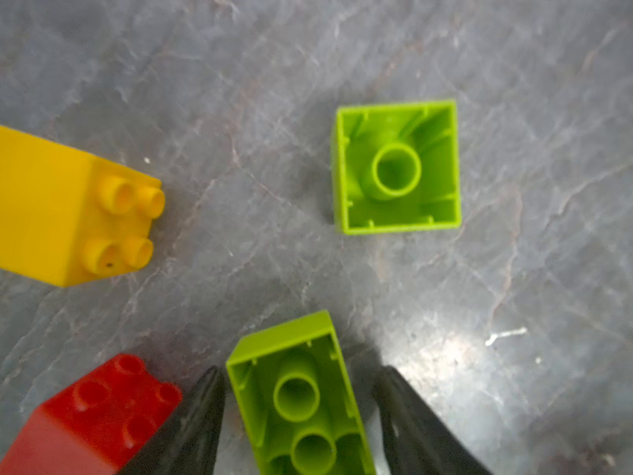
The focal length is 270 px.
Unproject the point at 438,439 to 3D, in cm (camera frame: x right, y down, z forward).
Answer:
(2.8, 4.4, 6.4)

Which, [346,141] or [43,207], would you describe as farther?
[346,141]

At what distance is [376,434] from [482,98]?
4.71 inches

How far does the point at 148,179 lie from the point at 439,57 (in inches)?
4.23

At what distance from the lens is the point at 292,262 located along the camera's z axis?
0.096 metres

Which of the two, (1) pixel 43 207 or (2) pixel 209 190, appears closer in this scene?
(1) pixel 43 207

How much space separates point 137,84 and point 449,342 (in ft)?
0.465

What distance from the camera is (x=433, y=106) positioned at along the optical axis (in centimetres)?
7.2

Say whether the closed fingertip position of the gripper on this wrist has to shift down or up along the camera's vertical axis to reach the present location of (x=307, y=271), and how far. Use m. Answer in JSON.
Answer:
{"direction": "up", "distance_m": 0.039}

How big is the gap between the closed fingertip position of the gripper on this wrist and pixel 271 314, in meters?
0.027

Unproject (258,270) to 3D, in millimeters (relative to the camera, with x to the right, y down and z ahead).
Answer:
(-21, 11, 95)

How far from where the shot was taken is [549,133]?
10.0 centimetres

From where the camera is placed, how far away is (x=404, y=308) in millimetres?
98

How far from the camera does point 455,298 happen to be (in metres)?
0.099

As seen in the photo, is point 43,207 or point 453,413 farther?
point 453,413

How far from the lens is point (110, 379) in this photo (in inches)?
3.09

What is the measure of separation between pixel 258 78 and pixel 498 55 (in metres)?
0.085

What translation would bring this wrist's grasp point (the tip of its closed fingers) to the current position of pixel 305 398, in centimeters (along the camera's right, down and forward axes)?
(0.2, -0.5, -1.5)

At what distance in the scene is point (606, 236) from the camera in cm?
10.2

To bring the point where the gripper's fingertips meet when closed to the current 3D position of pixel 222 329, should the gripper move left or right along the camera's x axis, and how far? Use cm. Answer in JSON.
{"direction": "left", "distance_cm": 2.9}

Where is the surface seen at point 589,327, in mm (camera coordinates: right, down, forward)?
(98, 30, 102)

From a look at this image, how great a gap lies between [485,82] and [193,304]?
0.128 metres

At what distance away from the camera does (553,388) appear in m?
0.102

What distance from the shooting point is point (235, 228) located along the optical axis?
0.094 m

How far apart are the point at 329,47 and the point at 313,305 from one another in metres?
0.086
